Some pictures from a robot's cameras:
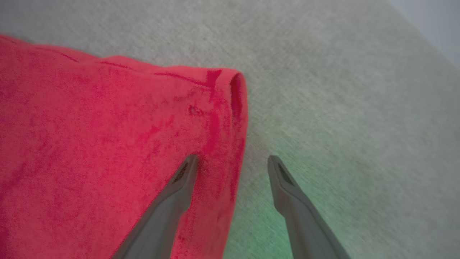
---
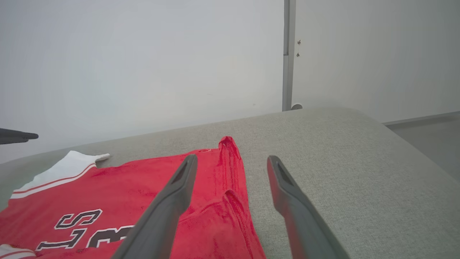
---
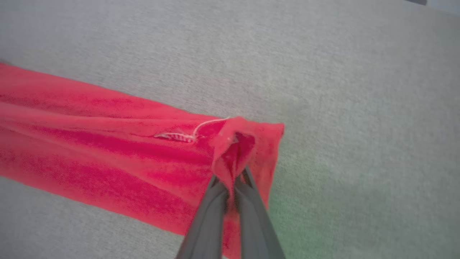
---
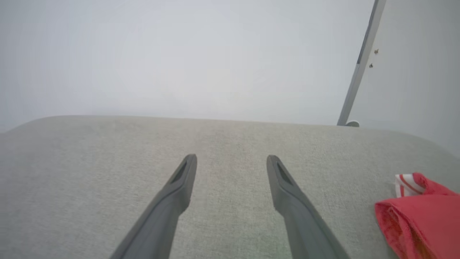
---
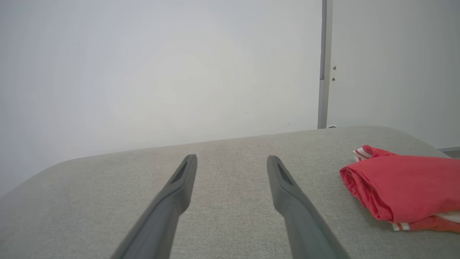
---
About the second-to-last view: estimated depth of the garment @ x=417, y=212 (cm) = 15
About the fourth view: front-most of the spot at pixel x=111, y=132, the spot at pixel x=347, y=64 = spot at pixel x=111, y=132
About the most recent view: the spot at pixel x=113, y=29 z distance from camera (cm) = 55
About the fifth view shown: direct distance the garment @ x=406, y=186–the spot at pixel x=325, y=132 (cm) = 25
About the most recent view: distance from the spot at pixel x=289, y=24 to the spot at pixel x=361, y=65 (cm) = 29
